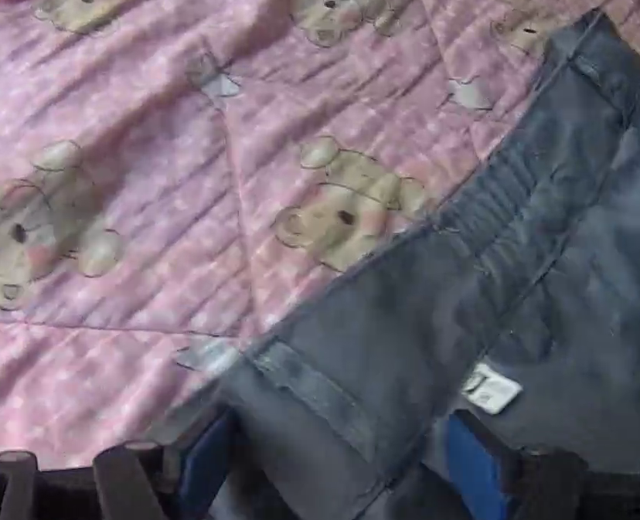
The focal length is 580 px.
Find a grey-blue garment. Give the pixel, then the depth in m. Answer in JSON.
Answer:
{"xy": [631, 260], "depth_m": 0.251}

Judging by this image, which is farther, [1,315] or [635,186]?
[635,186]

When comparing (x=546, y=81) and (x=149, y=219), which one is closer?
(x=149, y=219)

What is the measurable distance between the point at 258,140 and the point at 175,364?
100mm

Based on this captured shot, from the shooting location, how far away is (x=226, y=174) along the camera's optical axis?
23.0cm

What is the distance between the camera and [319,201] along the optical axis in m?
0.24

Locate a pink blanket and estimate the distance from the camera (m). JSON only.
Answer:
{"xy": [90, 136], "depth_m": 0.209}

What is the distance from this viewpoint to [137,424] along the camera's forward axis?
0.19 metres

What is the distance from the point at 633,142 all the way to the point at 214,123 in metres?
0.22

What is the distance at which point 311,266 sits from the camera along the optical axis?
0.23m

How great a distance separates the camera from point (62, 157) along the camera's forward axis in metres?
0.20

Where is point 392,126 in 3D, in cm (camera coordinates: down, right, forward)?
(-6.2, 3.3, 26.0)

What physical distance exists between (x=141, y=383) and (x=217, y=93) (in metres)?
0.13

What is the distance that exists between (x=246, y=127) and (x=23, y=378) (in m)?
0.14

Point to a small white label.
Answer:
(492, 390)

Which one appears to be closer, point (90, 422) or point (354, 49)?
point (90, 422)

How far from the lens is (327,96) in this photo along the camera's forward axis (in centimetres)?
25.5

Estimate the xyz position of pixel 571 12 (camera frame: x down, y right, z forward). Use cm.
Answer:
(-16.9, 16.8, 33.3)

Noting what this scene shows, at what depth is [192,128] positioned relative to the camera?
232mm

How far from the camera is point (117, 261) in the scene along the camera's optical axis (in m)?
0.21
